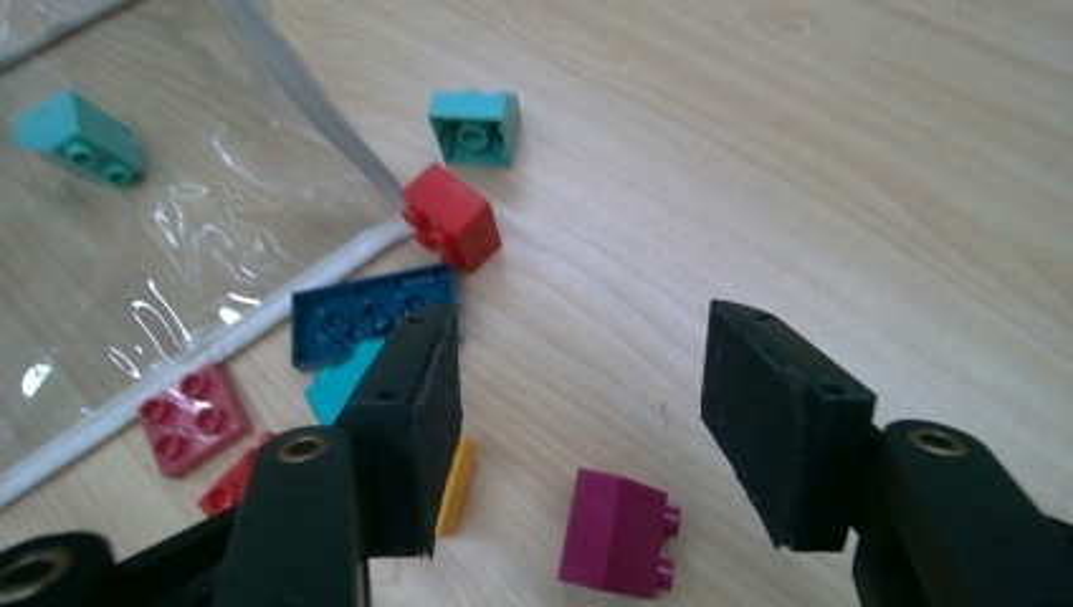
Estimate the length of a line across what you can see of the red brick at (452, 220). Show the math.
Physical size ~ 4.3 cm
Edge pixels: (409, 187), (495, 254)
Size in pixels = sqrt((495 - 409)**2 + (254 - 187)**2) = 109 px
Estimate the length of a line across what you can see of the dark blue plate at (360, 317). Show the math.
Physical size ~ 6.3 cm
Edge pixels: (294, 333), (455, 299)
Size in pixels = sqrt((455 - 294)**2 + (333 - 299)**2) = 165 px
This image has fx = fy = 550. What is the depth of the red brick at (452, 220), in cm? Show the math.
Distance = focal length * physical size / size in pixels = 550 * 4.3 / 109 = 21.7 cm
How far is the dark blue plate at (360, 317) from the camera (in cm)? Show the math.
Distance = focal length * physical size / size in pixels = 550 * 6.3 / 165 = 21.0 cm
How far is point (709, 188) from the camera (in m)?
0.235
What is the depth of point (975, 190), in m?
0.224
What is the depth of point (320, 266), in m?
0.228
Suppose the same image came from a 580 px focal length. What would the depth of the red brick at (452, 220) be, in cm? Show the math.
Distance = focal length * physical size / size in pixels = 580 * 4.3 / 109 = 22.9 cm
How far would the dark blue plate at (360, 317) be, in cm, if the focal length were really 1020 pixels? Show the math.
Distance = focal length * physical size / size in pixels = 1020 * 6.3 / 165 = 38.9 cm
